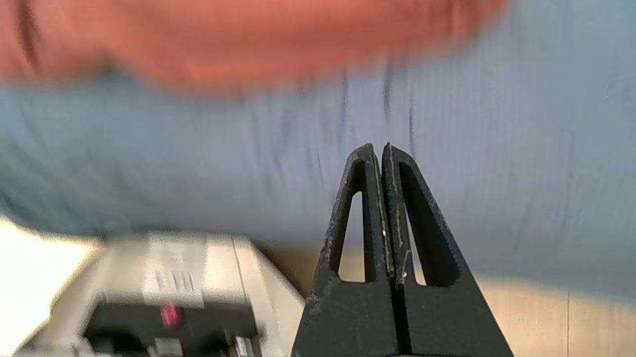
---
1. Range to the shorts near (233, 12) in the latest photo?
330 mm
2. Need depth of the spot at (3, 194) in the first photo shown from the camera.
535 mm
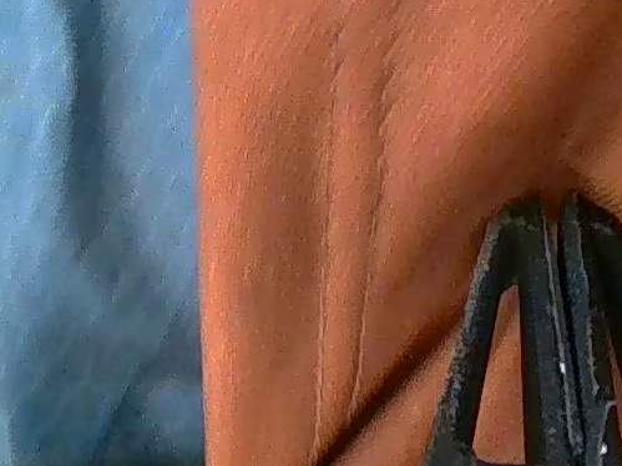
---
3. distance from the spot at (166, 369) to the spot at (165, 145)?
46 mm
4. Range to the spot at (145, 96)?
155 mm
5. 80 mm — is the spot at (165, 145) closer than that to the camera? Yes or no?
No
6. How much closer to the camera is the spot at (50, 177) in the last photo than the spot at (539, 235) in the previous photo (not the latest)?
176 mm
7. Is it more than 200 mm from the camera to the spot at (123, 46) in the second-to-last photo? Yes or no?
Yes
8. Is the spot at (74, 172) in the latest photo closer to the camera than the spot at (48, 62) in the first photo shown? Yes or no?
Yes
